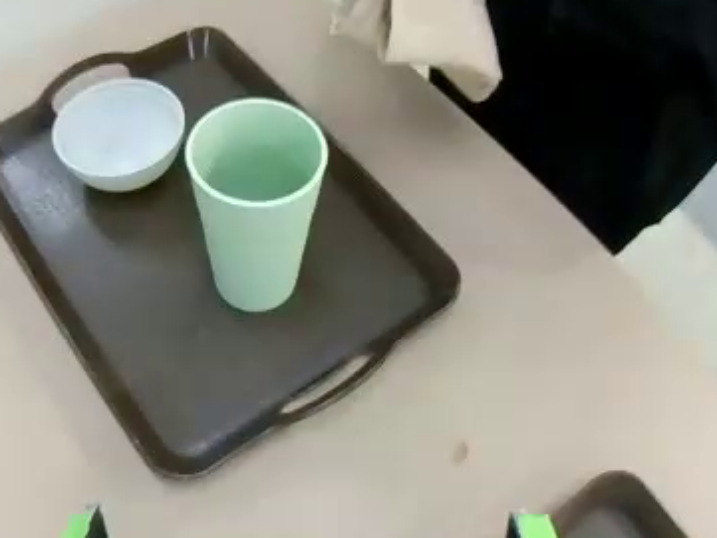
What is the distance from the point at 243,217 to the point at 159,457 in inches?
7.21

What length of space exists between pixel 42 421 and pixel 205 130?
0.823 ft

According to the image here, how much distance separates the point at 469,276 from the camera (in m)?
0.604

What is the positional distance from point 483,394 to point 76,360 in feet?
1.044

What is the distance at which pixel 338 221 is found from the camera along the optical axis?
611 mm

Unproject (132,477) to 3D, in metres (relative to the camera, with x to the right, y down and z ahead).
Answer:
(-0.162, 0.149, 0.484)

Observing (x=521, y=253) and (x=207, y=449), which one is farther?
(x=521, y=253)

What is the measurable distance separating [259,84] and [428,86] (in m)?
0.170

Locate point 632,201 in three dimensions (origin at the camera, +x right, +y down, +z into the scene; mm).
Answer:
(297, -76, 744)

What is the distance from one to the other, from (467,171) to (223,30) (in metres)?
0.301

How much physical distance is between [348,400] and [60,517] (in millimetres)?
231

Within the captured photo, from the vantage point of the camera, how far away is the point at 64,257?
56.5cm

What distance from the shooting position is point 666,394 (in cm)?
56.9

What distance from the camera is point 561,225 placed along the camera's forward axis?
0.644 m

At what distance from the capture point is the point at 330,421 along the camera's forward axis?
1.722ft

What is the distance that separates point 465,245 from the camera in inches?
24.37

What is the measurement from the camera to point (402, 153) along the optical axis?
665mm

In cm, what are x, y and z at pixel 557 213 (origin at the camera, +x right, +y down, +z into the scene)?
(18.4, -5.3, 65.0)

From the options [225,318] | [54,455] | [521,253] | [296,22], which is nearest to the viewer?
[54,455]

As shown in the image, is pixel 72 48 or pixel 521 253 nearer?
pixel 521 253

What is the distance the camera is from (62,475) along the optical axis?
47.8 cm

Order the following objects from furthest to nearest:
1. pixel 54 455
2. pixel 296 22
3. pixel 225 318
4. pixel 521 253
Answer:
pixel 296 22 > pixel 521 253 > pixel 225 318 > pixel 54 455

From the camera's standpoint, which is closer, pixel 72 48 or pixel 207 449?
pixel 207 449
